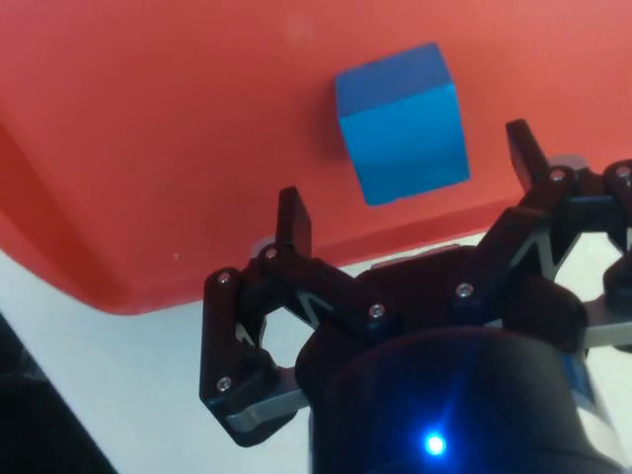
d_depth(point 90,96, point 463,276) (cm): 16.0
Euclidean point 459,165–point 504,183 (cm): 9.4
depth reading for point 124,303 (cm): 38.3
distance camera to point 459,165 (cm): 25.3
